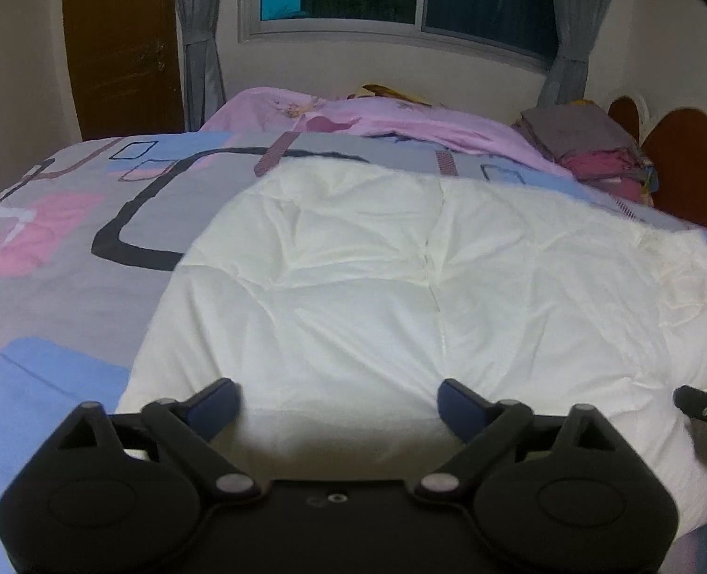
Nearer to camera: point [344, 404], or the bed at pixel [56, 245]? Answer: point [344, 404]
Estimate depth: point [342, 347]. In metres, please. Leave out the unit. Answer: 0.17
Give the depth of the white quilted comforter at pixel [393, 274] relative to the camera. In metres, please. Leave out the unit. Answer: 0.20
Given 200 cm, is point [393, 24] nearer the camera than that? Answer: Yes.
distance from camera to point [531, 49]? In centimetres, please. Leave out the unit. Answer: 132
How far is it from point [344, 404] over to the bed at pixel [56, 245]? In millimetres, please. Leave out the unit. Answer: 341
